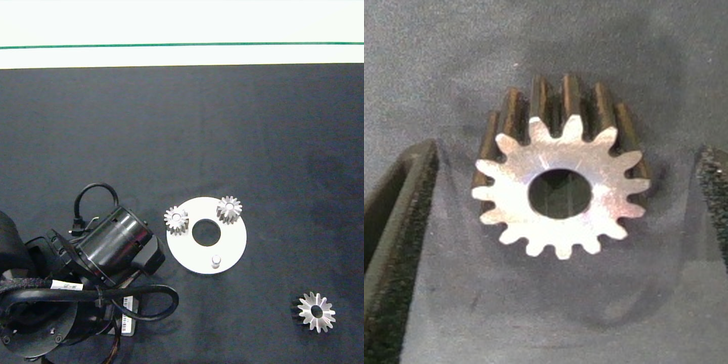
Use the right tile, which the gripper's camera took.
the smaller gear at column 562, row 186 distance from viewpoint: 11.5 cm.
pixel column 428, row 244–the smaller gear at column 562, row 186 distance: 6.0 cm.
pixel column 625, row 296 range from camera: 16.7 cm.
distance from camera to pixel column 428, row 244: 15.2 cm.
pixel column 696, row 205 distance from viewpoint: 14.2 cm.
